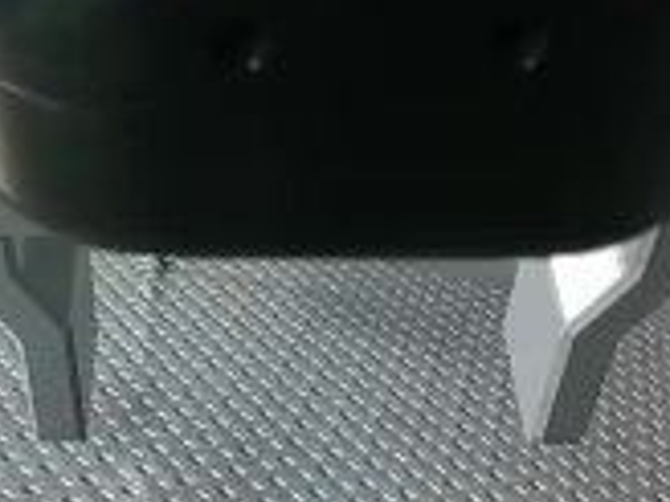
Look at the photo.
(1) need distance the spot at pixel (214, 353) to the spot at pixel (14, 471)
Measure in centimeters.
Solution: ~17.0 centimeters
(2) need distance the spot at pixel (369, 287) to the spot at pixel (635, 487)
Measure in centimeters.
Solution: ~24.0 centimeters
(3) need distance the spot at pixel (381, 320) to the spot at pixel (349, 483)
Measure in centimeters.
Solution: ~19.8 centimeters
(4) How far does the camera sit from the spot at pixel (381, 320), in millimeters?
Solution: ~775 millimeters
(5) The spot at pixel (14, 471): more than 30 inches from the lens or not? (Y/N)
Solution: N
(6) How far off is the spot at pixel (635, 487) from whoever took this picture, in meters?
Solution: ~0.638 meters
